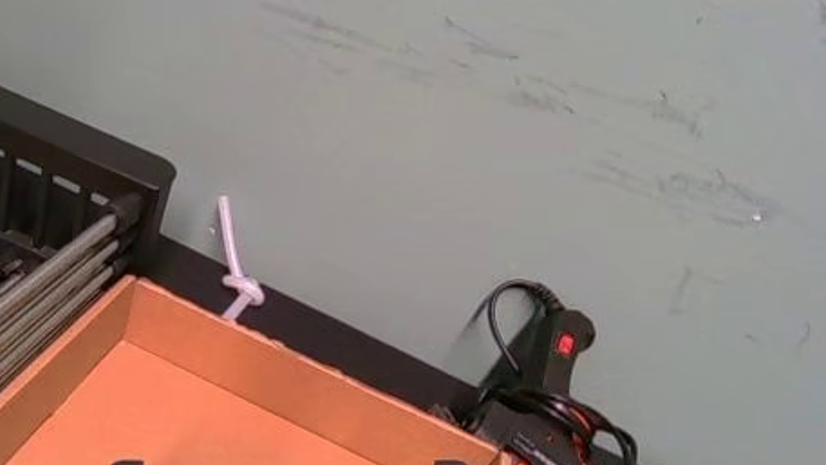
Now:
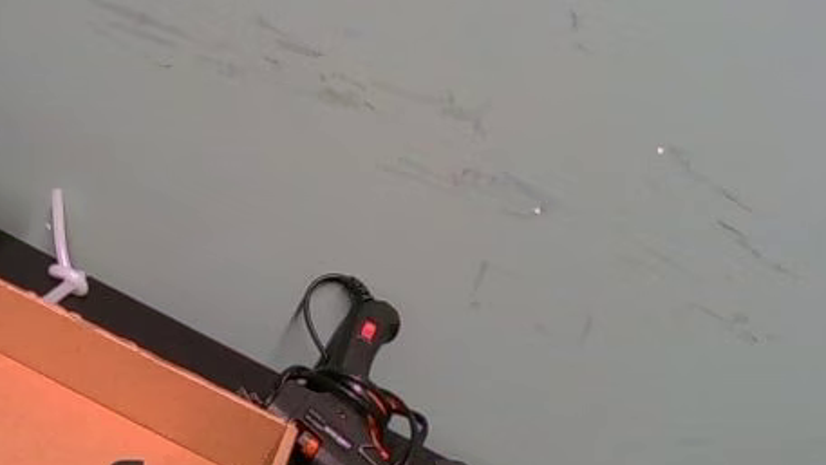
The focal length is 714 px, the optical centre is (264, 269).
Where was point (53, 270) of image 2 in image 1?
[227, 280]
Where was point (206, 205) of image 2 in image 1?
[383, 212]
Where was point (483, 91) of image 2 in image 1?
[703, 92]
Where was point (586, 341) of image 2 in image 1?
[802, 350]
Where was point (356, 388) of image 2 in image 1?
[560, 406]
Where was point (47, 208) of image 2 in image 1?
[212, 213]
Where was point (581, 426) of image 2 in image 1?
[788, 435]
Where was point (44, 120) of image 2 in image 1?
[211, 128]
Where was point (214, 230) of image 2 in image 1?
[390, 237]
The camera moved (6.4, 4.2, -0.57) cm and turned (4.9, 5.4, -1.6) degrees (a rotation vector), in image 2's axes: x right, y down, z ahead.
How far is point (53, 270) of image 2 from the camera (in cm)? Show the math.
In image 1: (227, 280)
Lens distortion: small
With the camera's turn undone = (227, 280) rotated by (-4.9, -5.4, 1.6) degrees = (157, 340)
Parallax in x = 157 - 53 = 104 px
Pixels from centre = 157 - 264 = -107 px
Depth = (focal length * move right - pixels from centre * move ahead) / parallax = (714 * 6.4 - (-107) * (-0.57)) / 104 = (4569.6 - 60.99) / 104 = 4508.61 / 104 = 43.4 cm
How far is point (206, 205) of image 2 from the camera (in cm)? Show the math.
In image 1: (383, 212)
Lens distortion: small
With the camera's turn undone = (383, 212) rotated by (-4.9, -5.4, 1.6) degrees = (315, 276)
Parallax in x = 315 - 206 = 109 px
Pixels from centre = 315 - 264 = 51 px
Depth = (focal length * move right - pixels from centre * move ahead) / parallax = (714 * 6.4 - 51 * (-0.57)) / 109 = (4569.6 - (-29.07)) / 109 = 4598.67 / 109 = 42.2 cm
